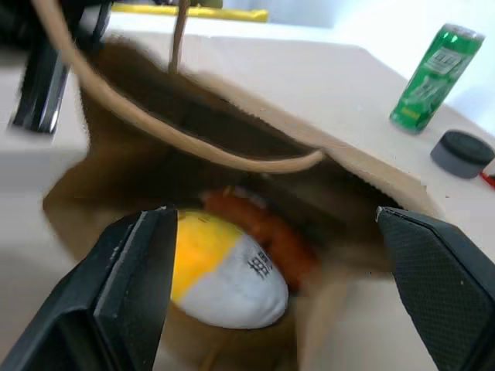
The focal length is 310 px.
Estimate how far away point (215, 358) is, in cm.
17.1
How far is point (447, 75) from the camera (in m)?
0.399
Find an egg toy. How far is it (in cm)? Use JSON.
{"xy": [220, 273], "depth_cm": 17.1}
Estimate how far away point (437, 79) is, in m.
0.404
